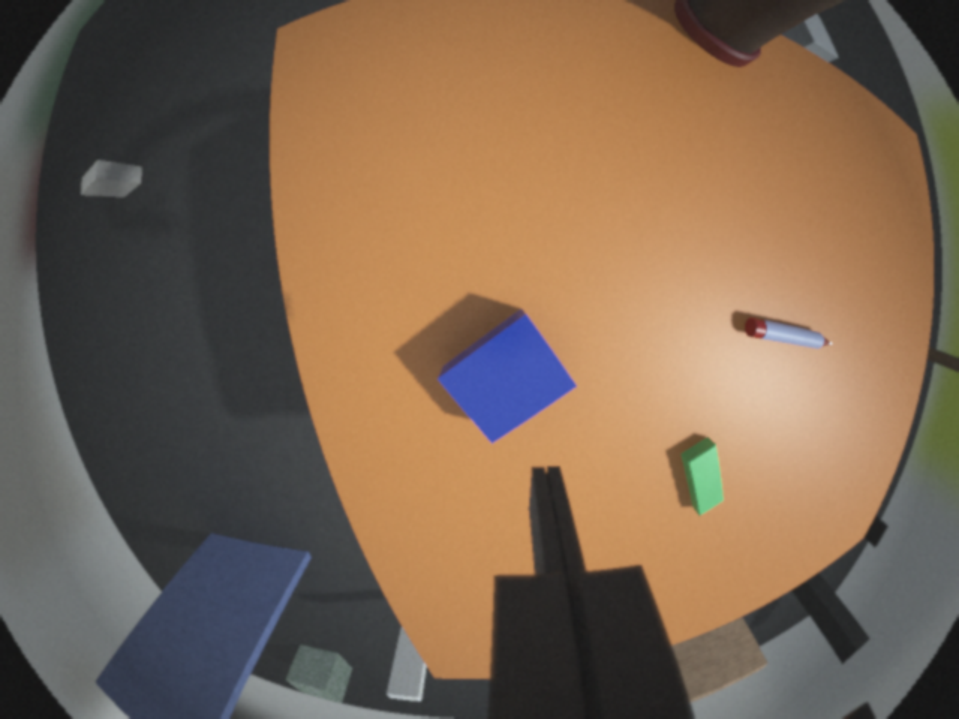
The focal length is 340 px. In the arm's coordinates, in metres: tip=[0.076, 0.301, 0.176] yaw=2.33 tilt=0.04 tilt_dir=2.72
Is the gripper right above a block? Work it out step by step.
Block: at (507, 376)
Spot straight below the gripper: (518, 383)
Error right in the picture ≈ -0.006 m
Error up in the picture ≈ 0.005 m
Picture right, in the arm's axes = (cos(yaw), sin(yaw)) = (cos(2.33), sin(2.33)) = (-0.688, 0.725)
Picture up, in the arm's axes = (-sin(yaw), cos(yaw)) = (-0.725, -0.688)
Move = error right · picture right + error up · picture up = -0.006 · (-0.688, 0.725) + 0.005 · (-0.725, -0.688) = (0.001, -0.008) m
Target = tip + move = (0.076, 0.301) + (0.001, -0.008) = (0.077, 0.293) m
Length of the move = √(0.001² + (-0.008)²) = 0.008 m
Lined up (within 0.02 m)? 0.008 < 0.02, so yes
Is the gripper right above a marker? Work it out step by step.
Marker: at (784, 333)
Spot straight below the gripper: (518, 383)
Error right in the picture ≈ 0.236 m
Error up in the picture ≈ 0.034 m
Picture right, in the arm's axes = (cos(yaw), sin(yaw)) = (cos(2.33), sin(2.33)) = (-0.688, 0.725)
Picture up, in the arm's axes = (-sin(yaw), cos(yaw)) = (-0.725, -0.688)
Move = error right · picture right + error up · picture up = 0.236 · (-0.688, 0.725) + 0.034 · (-0.725, -0.688) = (-0.187, 0.148) m
Target = tip + move = (0.076, 0.301) + (-0.187, 0.148) = (-0.111, 0.449) m
Length of the move = √((-0.187)² + 0.148²) = 0.238 m
Lined up (within 0.02 m)? 0.238 ≥ 0.02, so no
